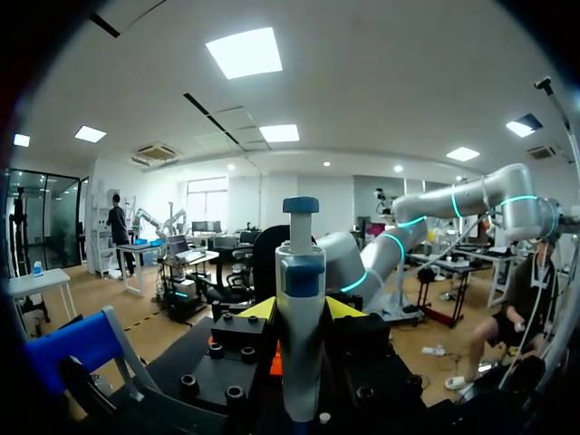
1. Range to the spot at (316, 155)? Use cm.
380.6 cm.
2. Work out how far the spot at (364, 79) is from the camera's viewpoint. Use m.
It's about 1.505 m away.
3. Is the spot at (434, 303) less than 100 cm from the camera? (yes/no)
no
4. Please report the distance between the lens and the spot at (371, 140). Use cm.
About 308.1 cm.
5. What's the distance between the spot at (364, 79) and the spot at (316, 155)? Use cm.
~232.5 cm
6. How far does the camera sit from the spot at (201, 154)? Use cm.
That's 367.2 cm.
